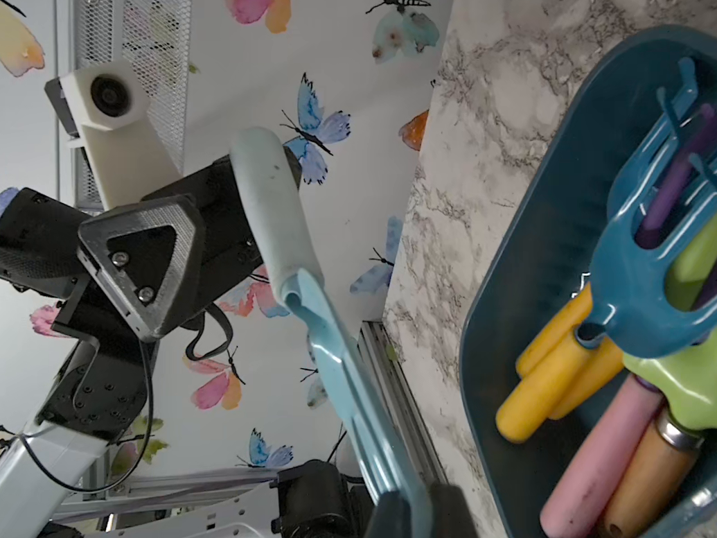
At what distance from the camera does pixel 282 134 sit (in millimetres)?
652

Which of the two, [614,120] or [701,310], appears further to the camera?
[614,120]

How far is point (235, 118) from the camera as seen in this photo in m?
0.635

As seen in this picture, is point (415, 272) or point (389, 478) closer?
point (389, 478)

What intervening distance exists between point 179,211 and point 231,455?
74.0 cm

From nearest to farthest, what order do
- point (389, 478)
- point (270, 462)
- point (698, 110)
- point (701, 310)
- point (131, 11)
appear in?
point (389, 478) < point (701, 310) < point (698, 110) < point (131, 11) < point (270, 462)

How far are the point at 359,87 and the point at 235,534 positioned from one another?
0.517 m

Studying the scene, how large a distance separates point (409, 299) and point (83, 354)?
1.206 ft

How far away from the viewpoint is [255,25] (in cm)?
59.3

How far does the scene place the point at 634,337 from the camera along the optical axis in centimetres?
19.9

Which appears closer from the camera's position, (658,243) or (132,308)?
(658,243)

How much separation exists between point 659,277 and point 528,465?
0.499 feet

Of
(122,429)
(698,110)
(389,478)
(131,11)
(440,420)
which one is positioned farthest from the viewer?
(440,420)

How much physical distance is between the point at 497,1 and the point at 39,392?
2.600 feet

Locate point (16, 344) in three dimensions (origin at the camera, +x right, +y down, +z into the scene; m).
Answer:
(-0.475, 0.097, 0.710)

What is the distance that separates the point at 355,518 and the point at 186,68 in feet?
1.524

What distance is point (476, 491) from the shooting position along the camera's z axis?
0.423m

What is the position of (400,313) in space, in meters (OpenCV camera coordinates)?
(0.062, 0.056, 0.641)

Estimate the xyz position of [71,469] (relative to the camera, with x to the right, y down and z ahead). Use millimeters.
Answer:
(-208, 136, 370)

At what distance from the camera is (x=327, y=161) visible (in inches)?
26.68

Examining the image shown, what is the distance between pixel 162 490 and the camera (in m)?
0.817

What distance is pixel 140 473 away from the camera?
2.710ft

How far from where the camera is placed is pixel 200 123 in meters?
0.630
